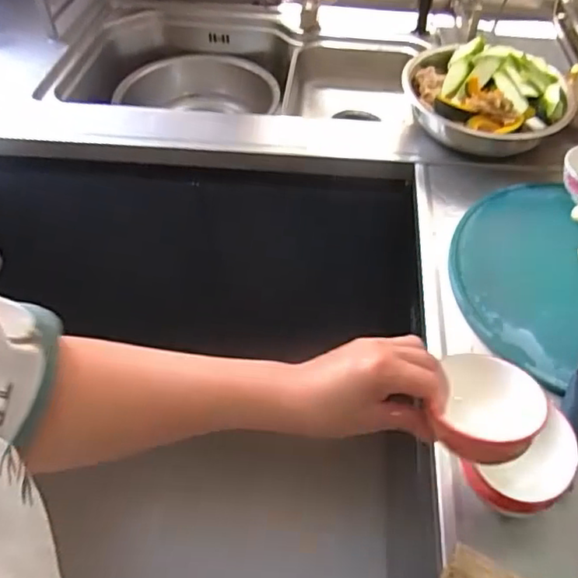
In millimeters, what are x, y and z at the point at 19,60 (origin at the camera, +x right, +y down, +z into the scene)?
(-506, -441, 1068)

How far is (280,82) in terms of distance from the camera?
1.242m

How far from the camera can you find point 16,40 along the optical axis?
3.588 ft

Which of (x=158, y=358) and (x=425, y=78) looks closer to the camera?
(x=158, y=358)

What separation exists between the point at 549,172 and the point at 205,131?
0.558 m

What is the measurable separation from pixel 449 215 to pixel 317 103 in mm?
568

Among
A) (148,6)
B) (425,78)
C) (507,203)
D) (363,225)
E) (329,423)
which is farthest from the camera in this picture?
(148,6)

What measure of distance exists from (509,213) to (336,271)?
0.435m

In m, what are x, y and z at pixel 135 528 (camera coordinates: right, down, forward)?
(-0.282, 0.439, 1.224)

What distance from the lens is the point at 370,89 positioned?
1208 millimetres

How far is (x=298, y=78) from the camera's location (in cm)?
122.5

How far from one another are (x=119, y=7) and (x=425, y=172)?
2.805ft

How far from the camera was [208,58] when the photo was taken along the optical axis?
126.6cm

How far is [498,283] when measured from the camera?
721 millimetres

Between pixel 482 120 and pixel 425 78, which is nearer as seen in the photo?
pixel 482 120

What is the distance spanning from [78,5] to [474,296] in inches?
41.43

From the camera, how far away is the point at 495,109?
0.802 meters

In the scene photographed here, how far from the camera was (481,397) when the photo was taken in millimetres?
482

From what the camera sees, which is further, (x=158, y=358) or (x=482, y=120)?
(x=482, y=120)

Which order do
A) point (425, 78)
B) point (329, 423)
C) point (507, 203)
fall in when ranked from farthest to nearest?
point (425, 78), point (507, 203), point (329, 423)

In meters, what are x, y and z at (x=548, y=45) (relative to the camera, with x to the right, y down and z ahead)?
(0.577, -0.538, 1.121)

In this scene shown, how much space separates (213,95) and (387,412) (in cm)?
101.7

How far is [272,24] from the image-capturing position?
1195 mm
